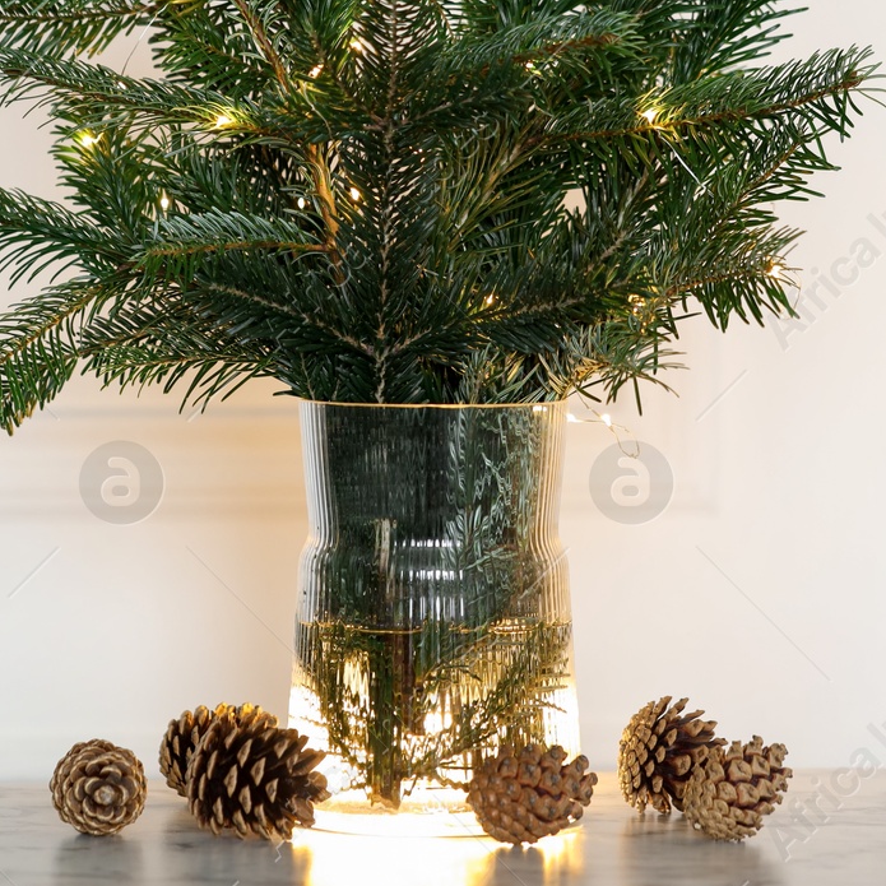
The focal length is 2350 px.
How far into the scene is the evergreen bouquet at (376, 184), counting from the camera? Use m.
about 1.138 m
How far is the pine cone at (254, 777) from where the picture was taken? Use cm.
about 116.8 cm
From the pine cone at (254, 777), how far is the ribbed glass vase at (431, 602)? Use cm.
about 13.1 cm
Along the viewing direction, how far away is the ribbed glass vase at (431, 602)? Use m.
about 1.136 m
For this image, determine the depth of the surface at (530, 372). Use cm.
about 116.5 cm
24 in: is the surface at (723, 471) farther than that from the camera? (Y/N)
Y
